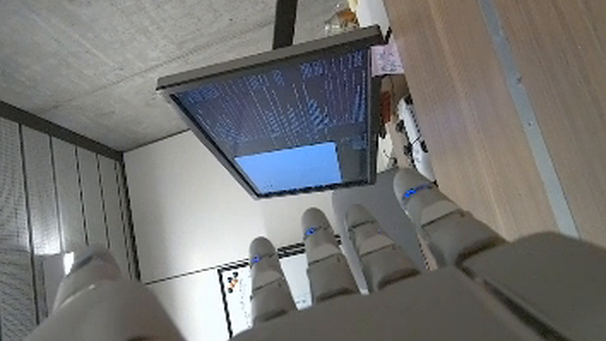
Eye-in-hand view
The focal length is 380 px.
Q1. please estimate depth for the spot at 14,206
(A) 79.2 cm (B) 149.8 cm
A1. B

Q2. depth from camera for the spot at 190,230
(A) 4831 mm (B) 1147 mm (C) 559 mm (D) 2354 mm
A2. D

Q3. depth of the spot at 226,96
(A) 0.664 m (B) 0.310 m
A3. A

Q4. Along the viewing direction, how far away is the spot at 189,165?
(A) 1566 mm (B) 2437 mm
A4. B

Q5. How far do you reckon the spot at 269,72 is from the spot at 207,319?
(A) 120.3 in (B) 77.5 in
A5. B

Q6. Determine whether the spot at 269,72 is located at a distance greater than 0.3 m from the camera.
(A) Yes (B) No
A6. A

